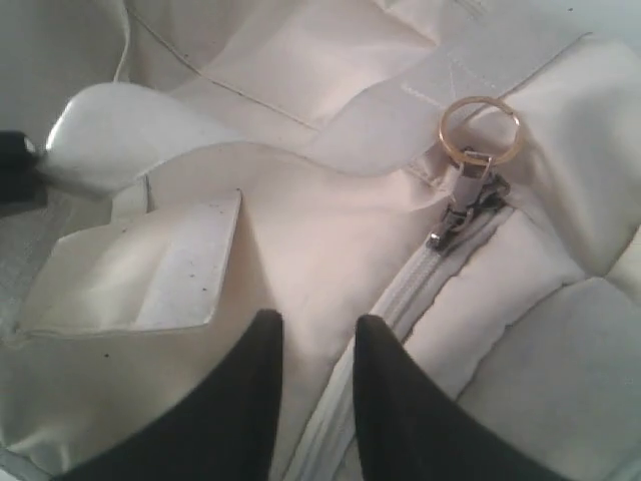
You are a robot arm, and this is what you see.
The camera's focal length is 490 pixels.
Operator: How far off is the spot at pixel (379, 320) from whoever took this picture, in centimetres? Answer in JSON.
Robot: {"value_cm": 11.4}
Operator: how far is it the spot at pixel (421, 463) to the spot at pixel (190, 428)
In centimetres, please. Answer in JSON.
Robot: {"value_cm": 3.2}
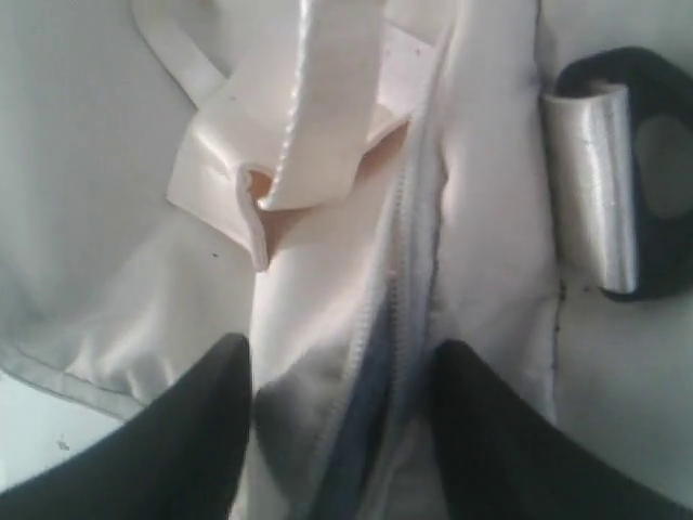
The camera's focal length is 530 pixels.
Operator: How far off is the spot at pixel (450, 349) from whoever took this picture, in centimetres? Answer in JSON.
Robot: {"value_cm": 11.1}
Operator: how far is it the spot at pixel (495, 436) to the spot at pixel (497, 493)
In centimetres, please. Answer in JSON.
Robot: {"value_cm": 0.8}
